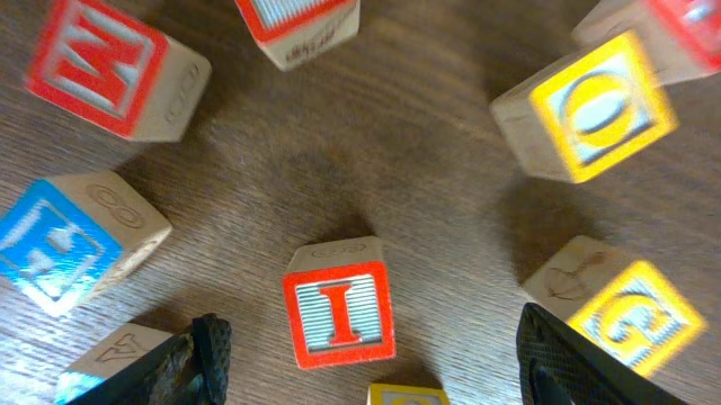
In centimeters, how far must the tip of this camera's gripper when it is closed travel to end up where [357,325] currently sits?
1.0

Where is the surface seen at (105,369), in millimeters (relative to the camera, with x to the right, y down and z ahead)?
(-79, 51, 112)

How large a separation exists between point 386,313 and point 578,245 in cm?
7.5

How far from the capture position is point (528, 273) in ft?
0.445

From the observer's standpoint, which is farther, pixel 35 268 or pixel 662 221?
pixel 662 221

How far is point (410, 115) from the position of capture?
0.418ft

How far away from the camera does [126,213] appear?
11.6 centimetres

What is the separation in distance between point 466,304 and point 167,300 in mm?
113

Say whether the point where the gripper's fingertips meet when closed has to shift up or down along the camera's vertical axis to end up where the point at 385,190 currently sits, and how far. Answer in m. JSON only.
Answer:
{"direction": "up", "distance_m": 0.038}

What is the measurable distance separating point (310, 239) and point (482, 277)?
0.214ft

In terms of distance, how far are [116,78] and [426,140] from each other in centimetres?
9.4

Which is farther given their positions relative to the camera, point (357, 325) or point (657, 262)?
point (657, 262)

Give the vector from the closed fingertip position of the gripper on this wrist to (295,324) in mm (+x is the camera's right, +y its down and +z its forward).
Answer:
(-18, 1, 10)

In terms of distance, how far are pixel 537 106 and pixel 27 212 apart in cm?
14.2

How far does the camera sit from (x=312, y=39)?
0.107m

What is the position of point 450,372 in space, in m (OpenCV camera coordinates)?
(0.035, 0.066, 0.141)

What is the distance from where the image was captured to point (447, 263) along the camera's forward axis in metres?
0.135

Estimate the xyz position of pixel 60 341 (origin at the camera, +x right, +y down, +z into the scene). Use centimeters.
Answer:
(-11.5, 5.3, 13.8)

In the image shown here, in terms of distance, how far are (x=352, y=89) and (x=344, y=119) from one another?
1.1 centimetres

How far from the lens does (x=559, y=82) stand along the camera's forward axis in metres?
0.094

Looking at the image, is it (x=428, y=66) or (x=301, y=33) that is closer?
(x=301, y=33)

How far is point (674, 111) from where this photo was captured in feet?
0.420

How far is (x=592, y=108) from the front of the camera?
0.313 feet

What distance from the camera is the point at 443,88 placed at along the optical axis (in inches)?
4.96

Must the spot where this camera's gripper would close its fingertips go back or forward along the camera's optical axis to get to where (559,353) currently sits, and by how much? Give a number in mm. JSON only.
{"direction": "back", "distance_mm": 23}
